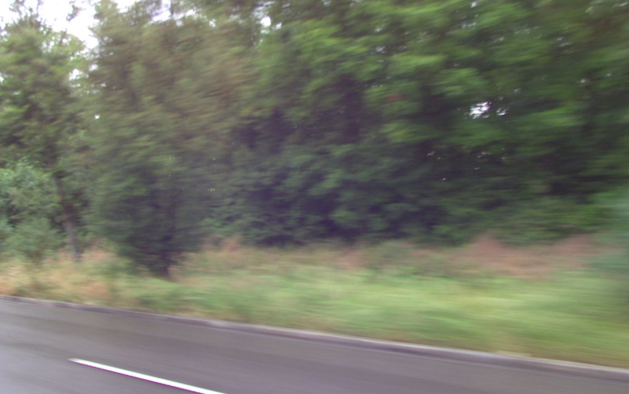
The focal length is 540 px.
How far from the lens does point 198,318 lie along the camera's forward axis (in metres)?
9.46

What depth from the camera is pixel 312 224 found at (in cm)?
1821

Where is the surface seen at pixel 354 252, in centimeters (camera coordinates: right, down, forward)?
(117, 168, 1696)

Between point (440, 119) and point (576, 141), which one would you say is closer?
point (576, 141)

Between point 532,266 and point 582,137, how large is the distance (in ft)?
11.6

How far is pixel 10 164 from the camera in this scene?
30499 millimetres

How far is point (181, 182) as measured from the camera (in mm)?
10612

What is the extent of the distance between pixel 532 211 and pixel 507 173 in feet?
10.1

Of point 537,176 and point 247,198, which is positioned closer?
point 537,176

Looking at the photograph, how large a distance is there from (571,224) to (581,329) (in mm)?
8037

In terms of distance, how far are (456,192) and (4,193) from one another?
953 inches

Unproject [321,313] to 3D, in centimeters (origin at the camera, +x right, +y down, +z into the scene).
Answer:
(10, 177, 844)

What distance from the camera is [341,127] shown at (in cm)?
1665

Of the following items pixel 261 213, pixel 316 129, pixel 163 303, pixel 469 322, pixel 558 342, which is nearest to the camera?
pixel 558 342

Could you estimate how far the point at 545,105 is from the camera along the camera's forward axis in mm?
15936

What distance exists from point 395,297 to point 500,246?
6868 millimetres

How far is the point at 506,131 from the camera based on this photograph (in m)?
15.2

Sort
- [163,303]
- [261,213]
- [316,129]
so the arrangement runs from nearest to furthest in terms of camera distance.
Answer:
[163,303] < [261,213] < [316,129]

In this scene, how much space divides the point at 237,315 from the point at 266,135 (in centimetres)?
1482

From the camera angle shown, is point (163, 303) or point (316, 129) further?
point (316, 129)

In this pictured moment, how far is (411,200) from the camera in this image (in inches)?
636

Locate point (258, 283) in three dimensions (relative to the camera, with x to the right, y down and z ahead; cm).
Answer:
(-111, 165, 1057)

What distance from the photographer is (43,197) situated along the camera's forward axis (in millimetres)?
26199
